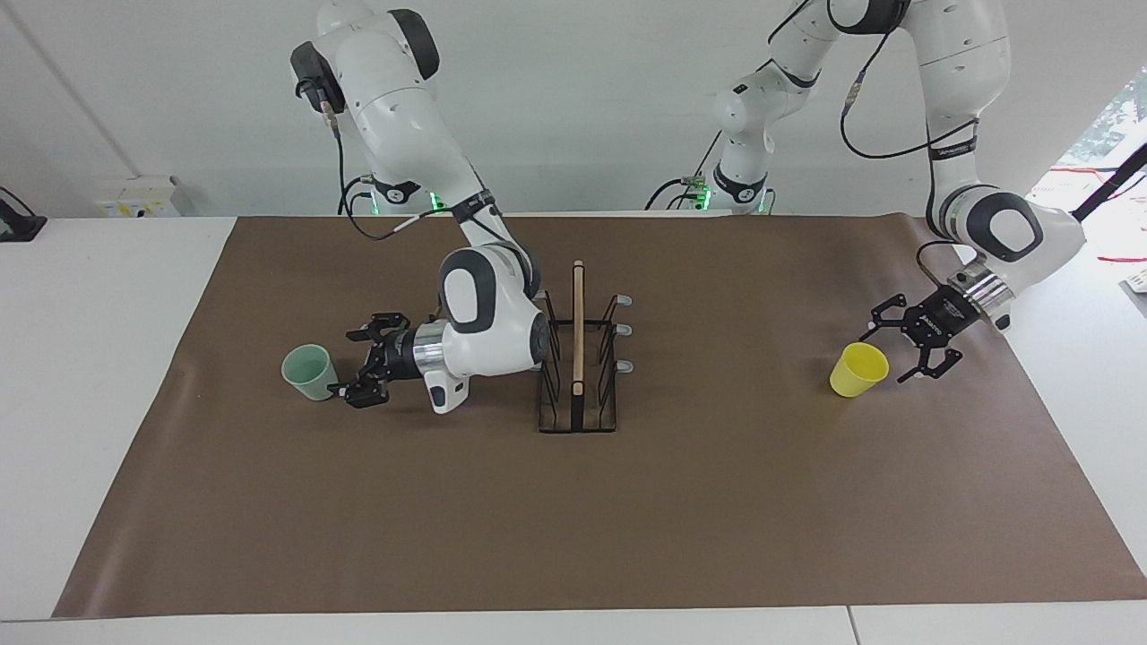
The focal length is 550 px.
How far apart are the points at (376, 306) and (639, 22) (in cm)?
106.9
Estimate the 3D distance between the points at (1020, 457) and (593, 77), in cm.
138.5
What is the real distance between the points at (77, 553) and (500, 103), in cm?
143.7
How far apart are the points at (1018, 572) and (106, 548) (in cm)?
136.4
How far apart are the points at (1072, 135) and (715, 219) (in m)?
1.592
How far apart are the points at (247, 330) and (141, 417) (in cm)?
21.8
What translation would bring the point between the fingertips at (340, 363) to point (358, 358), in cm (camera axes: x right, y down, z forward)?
-3.5, 0.4, 16.5
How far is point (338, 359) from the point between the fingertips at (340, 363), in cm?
17.9
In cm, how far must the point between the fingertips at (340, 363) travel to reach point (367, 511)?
23.6
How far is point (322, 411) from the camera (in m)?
0.959
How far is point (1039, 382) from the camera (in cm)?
102.1
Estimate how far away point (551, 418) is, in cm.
95.2
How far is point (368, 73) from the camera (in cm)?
69.8
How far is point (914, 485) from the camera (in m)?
0.899
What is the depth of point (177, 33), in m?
1.484
